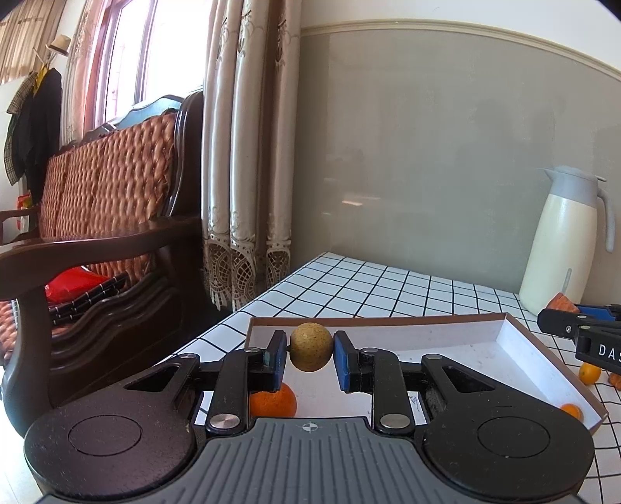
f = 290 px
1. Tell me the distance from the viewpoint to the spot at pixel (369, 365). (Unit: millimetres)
99 millimetres.
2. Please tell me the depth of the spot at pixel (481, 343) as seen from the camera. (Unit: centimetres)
33.4 centimetres.
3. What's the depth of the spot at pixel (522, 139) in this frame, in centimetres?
42.5 centimetres.
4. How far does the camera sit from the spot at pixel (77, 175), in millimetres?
930 millimetres.
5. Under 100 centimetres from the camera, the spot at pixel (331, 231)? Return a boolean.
True
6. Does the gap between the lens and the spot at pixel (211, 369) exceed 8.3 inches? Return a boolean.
False
